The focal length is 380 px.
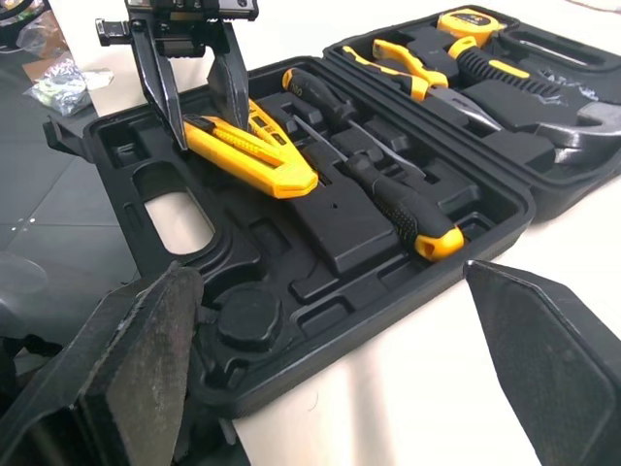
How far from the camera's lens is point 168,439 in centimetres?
7.2

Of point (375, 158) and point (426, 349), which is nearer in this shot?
point (426, 349)

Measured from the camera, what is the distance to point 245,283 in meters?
0.190

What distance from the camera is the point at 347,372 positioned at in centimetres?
16.8

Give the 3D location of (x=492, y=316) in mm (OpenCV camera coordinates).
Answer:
(43, 19, 88)

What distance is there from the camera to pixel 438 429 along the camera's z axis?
0.150 m

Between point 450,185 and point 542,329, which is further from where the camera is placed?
point 450,185

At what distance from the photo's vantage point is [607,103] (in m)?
0.267

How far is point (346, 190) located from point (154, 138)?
0.147 metres

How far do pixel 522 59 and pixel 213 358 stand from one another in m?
0.344

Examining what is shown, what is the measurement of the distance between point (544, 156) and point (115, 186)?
25.9 cm

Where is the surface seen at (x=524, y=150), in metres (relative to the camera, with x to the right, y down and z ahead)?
(0.133, -0.053, 0.233)

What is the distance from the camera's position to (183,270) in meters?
0.089

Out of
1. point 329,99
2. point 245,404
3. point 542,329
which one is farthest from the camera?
point 329,99

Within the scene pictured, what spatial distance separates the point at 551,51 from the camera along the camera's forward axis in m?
0.335

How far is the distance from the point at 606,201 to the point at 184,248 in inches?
10.01

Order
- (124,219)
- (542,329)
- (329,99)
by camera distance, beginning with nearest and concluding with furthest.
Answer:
1. (542,329)
2. (124,219)
3. (329,99)

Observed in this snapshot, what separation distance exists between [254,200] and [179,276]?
146mm

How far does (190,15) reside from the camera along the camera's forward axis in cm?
21.9

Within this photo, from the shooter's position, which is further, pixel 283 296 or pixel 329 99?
pixel 329 99

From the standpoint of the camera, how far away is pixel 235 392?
0.146 metres

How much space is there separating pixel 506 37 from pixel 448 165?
19.0cm

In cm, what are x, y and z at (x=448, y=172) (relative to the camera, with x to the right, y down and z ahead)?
(8.4, -3.8, 22.8)
